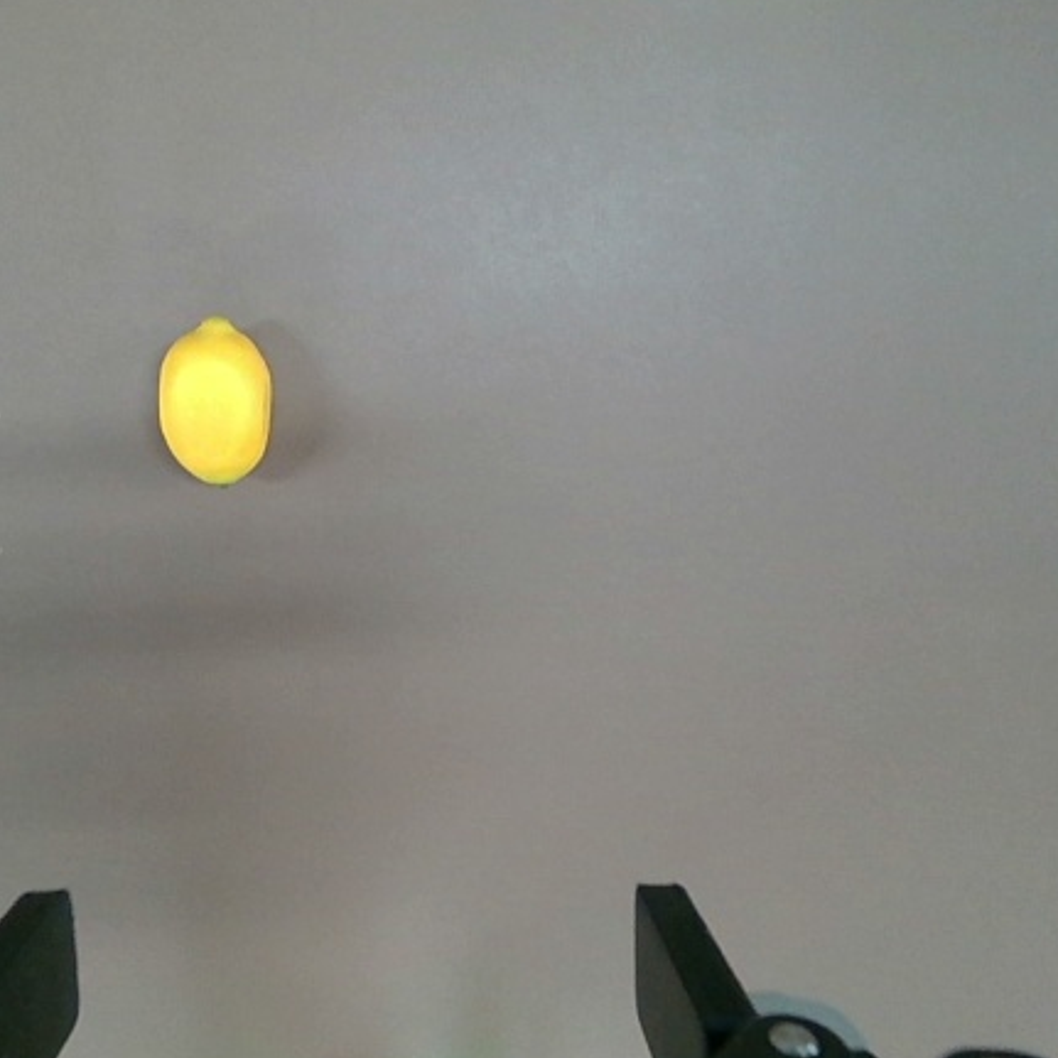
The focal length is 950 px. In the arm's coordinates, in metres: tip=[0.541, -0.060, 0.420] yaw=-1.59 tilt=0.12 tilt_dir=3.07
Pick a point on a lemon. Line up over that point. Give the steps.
Lemon: pixel (212, 369)
Where the gripper would land: (397, 494)
Offset right in the image ~ -0.095 m
Offset up in the image ~ 0.077 m
Image right, in the arm's axes = (cos(yaw), sin(yaw)) = (cos(-1.59), sin(-1.59)) = (-0.019, -1.000)
Image up, in the arm's axes = (-sin(yaw), cos(yaw)) = (1.000, -0.019)
Move = offset right * image right + offset up * image up = -0.095 * (-0.019, -1.000) + 0.077 * (1.000, -0.019) = (0.079, 0.094) m
New position = tip + move = (0.541, -0.060) + (0.079, 0.094) = (0.620, 0.034) m
Distance to move = sqrt(0.079**2 + 0.094**2) = 0.123 m
Lined up to begin with (within 0.02 m)? 0.123 >= 0.02, so no
